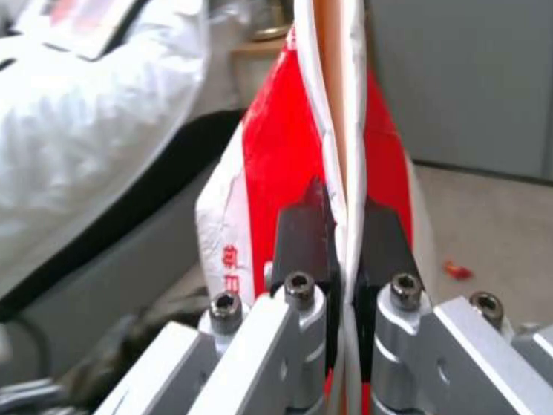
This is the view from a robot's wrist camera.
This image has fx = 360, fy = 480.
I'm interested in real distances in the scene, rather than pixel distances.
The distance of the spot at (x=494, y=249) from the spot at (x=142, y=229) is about 105cm.
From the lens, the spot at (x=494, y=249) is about 100cm away.
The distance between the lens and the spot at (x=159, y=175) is 119cm.
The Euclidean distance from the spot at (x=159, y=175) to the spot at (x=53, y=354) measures 47cm.
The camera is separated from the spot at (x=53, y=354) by 101cm.
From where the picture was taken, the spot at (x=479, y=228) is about 108cm away.
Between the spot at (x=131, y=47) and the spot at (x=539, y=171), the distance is 134cm.
